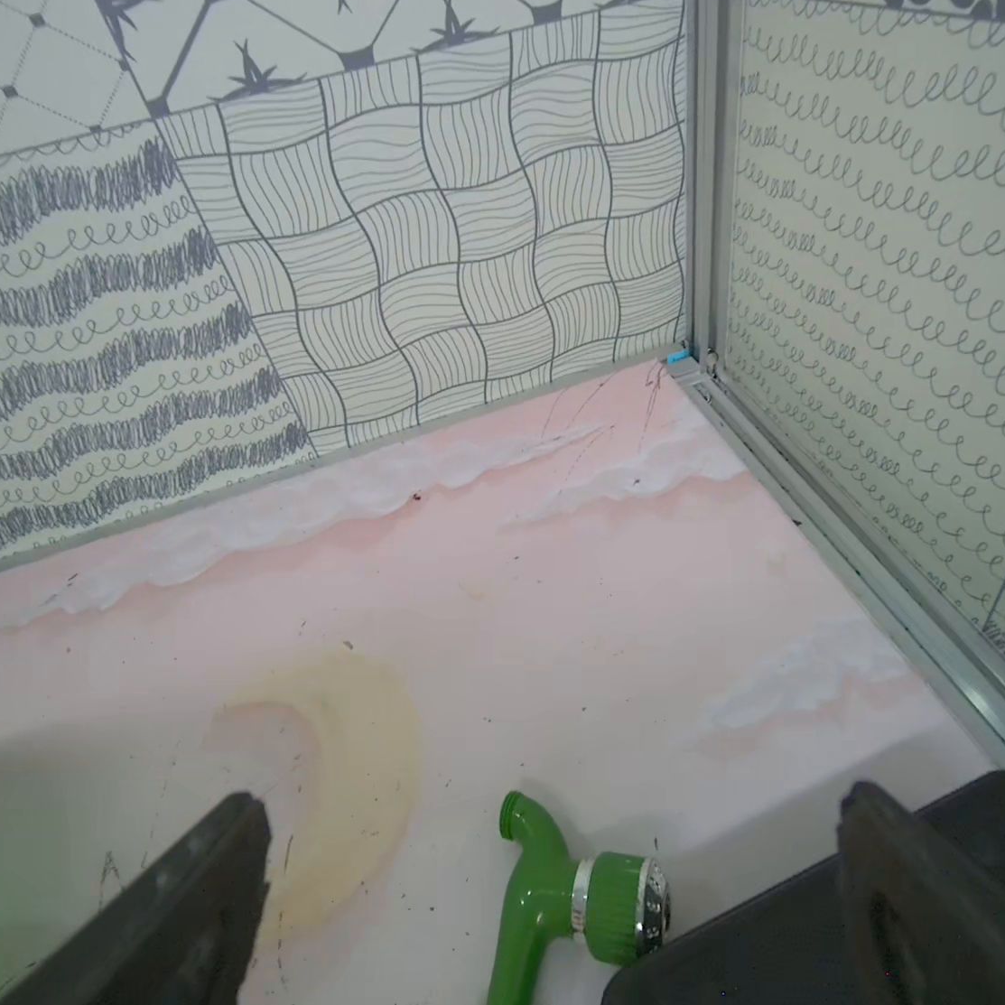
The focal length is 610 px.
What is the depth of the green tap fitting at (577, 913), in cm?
26.0
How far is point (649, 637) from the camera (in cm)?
37.0
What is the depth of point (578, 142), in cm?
48.5
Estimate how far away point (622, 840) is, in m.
0.294
